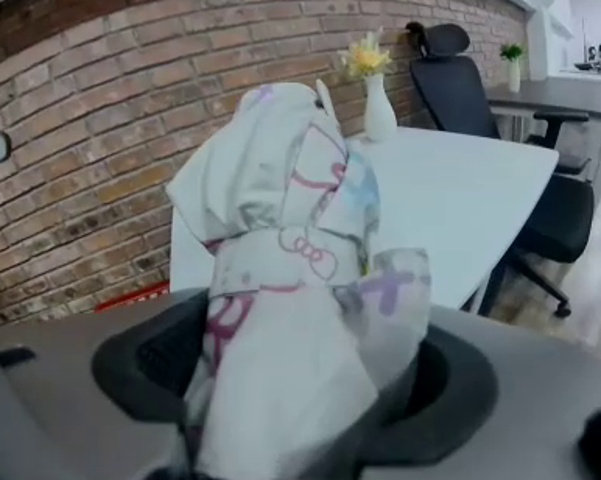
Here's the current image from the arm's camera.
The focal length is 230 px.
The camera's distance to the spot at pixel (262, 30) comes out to 18.6 in.
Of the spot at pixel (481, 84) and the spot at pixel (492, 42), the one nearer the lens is the spot at pixel (481, 84).
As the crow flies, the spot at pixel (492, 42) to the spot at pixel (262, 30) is 66.2 in.
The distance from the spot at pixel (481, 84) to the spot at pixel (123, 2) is 55.1 in.
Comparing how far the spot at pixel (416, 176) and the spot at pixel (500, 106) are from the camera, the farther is the spot at pixel (500, 106).
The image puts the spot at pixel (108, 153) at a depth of 18.3 in.
